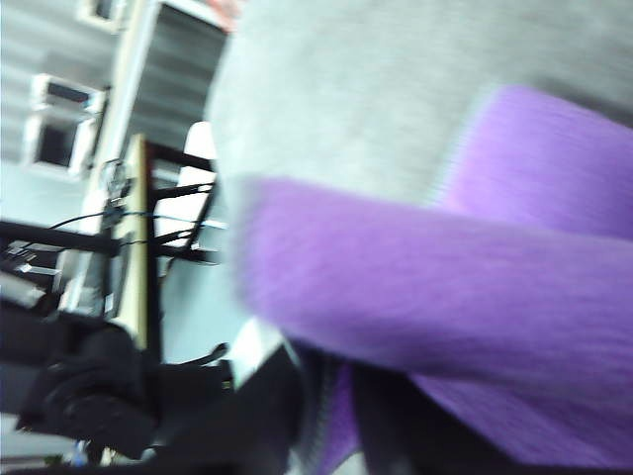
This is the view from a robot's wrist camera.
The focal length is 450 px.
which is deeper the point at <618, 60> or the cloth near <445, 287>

The point at <618, 60>.

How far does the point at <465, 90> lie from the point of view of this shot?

That's 20.5 cm.

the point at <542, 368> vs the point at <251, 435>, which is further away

My answer is the point at <542, 368>.

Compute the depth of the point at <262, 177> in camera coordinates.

I'd say 39.3 cm.

